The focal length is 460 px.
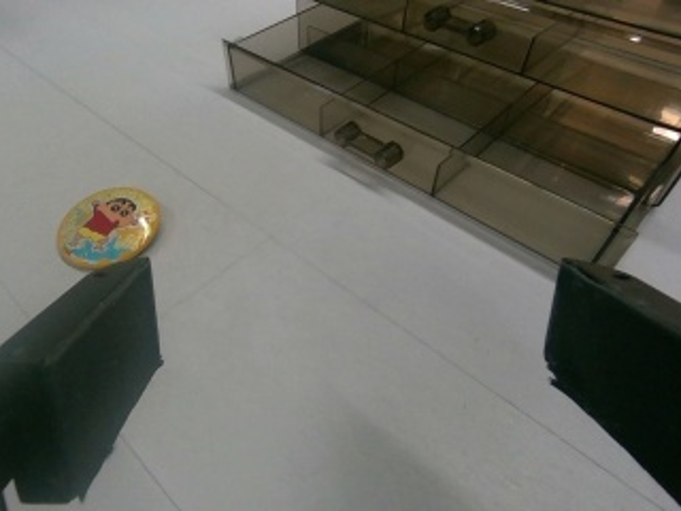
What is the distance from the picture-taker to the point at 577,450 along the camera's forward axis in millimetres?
149

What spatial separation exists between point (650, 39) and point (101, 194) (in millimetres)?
239

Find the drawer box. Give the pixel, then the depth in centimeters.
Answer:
(520, 105), 24.3 centimeters

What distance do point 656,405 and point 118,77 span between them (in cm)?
31.8

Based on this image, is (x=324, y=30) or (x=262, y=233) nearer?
(x=262, y=233)

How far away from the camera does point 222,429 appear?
0.144 m

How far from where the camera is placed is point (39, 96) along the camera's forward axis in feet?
0.885

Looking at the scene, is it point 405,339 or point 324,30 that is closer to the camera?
point 405,339

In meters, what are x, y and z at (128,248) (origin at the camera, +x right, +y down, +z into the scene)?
(-0.086, -0.003, 0.182)

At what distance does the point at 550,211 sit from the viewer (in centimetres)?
19.0

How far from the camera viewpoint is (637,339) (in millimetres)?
76

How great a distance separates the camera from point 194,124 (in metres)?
0.255

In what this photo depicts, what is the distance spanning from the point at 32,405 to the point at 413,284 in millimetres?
147

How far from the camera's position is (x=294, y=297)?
0.591 ft

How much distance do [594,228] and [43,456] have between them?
186mm

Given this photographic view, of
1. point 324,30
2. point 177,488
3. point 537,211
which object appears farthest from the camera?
point 324,30

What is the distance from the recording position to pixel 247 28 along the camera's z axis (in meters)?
0.344

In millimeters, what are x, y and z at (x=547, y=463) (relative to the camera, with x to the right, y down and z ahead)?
(63, 64, 145)
